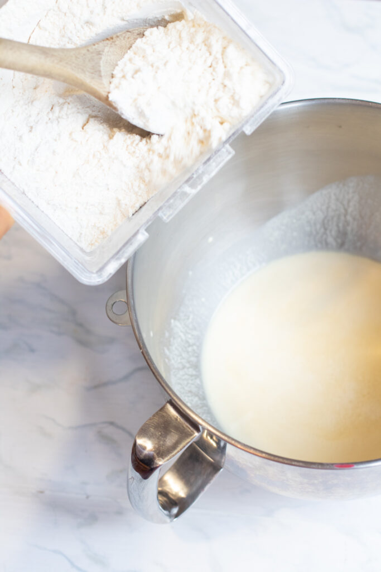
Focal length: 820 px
Input: Find the depth of the scoop of flour. Measure in inches.
Output: Estimated at 20.3 inches.
Input: Find the depth of the surface at (9, 437). Measure in inches.
Output: Estimated at 25.8 inches.
Input: Find the depth of the surface at (310, 114). Measure in inches.
Output: Estimated at 25.8 inches.
